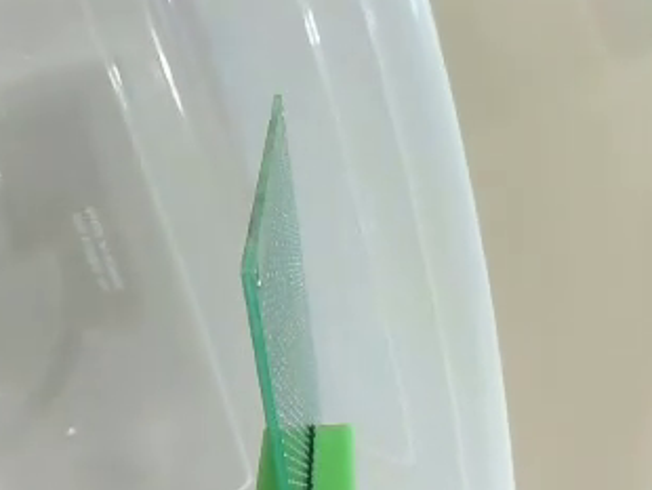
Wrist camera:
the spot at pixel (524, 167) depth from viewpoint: 34.2 cm
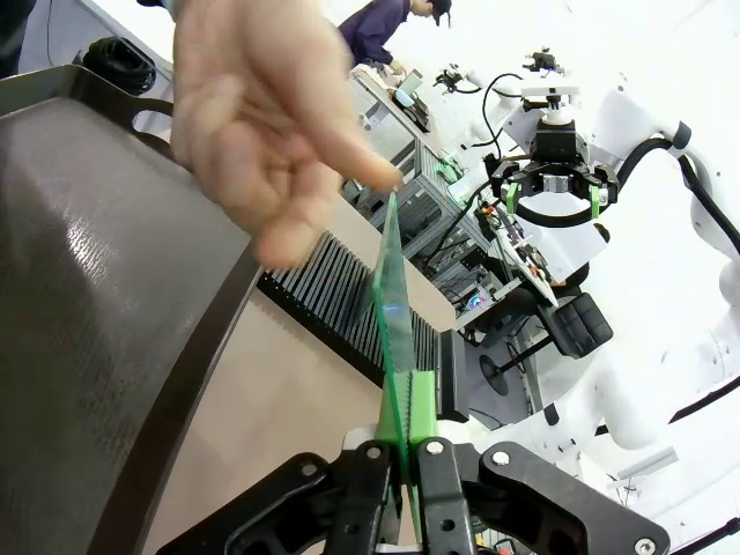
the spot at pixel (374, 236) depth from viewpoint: 76.9 cm
